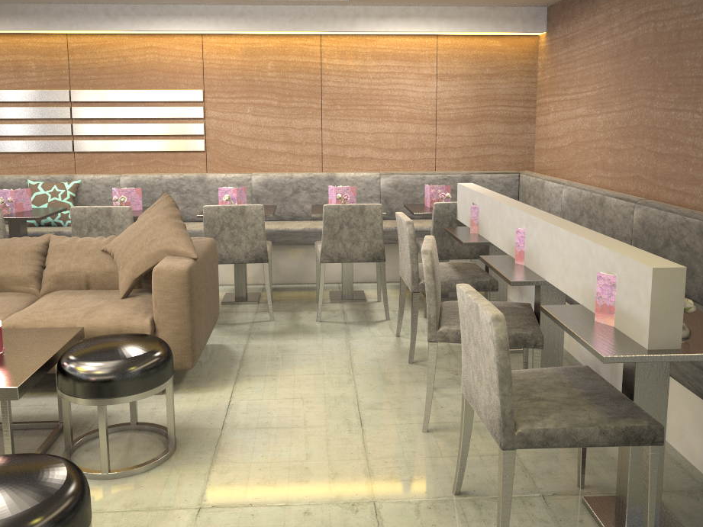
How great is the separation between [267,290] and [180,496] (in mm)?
2073

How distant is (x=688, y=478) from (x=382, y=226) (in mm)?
2284

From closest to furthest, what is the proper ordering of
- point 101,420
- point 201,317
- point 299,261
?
point 101,420
point 201,317
point 299,261

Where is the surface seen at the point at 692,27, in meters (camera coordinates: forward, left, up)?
(3.29, -1.70, 1.18)

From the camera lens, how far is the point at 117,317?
3.14 metres

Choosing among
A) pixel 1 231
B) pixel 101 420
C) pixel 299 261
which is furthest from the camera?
pixel 299 261

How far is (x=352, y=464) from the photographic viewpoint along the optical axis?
2.60 m

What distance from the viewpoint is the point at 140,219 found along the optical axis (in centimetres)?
345

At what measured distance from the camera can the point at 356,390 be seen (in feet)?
10.7

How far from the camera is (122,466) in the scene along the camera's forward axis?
102 inches

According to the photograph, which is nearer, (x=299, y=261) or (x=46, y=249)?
(x=46, y=249)

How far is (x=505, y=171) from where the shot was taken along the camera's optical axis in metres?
5.60

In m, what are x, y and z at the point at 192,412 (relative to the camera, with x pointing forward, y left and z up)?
(3.04, 0.70, -0.66)

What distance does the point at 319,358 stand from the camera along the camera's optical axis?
3.71 m

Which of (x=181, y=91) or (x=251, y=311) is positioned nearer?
(x=251, y=311)

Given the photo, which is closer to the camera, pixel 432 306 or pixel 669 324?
pixel 669 324

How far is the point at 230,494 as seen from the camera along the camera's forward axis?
7.86ft

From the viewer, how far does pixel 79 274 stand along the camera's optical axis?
351 cm

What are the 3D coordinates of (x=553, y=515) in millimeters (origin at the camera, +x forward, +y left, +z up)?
(2264, -661, -822)

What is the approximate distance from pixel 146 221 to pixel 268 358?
3.22 ft

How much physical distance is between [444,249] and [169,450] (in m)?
2.30

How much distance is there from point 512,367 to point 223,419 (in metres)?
1.52

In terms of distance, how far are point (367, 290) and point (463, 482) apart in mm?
2770
